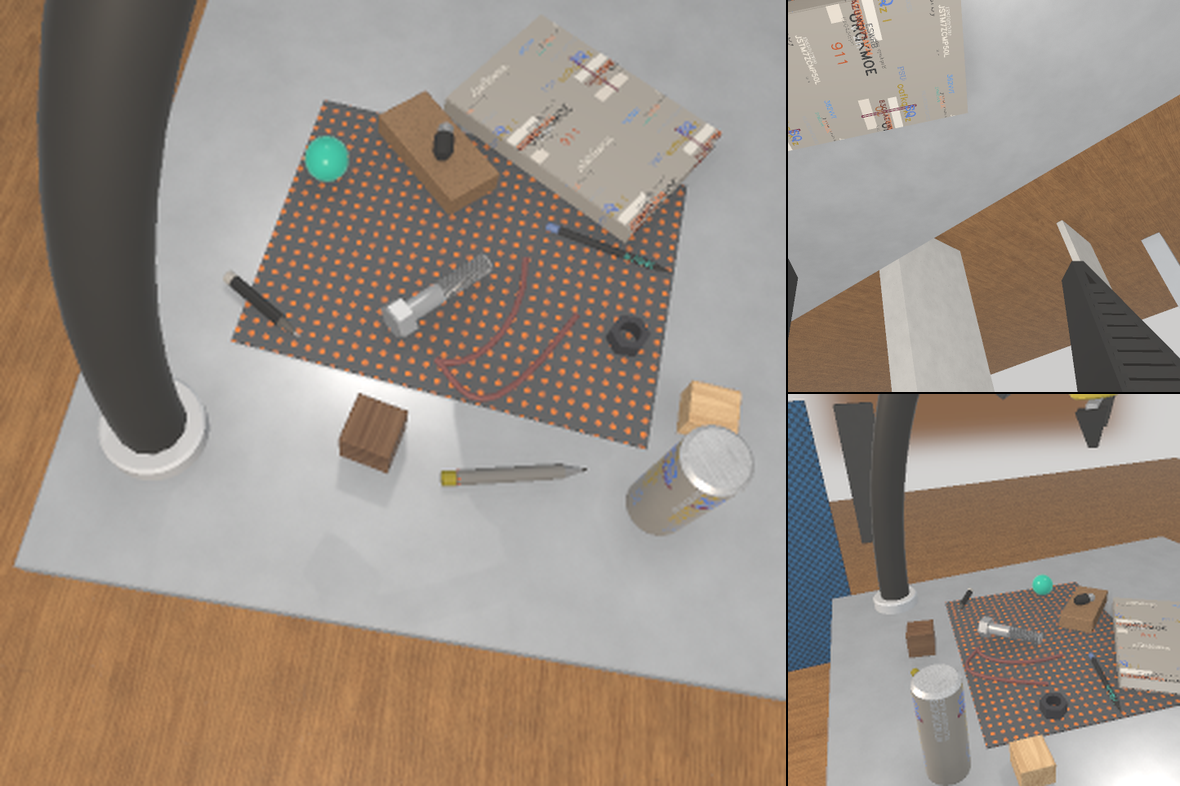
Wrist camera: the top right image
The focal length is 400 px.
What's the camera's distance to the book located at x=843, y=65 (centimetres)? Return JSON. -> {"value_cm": 39.2}
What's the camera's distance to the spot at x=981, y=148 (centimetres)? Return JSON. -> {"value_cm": 58.0}
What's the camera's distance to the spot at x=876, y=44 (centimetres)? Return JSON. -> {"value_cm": 38.5}
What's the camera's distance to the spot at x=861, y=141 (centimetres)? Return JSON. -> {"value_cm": 50.9}
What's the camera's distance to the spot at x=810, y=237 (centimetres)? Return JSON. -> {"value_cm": 64.5}
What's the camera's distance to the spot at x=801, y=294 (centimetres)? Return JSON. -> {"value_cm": 79.3}
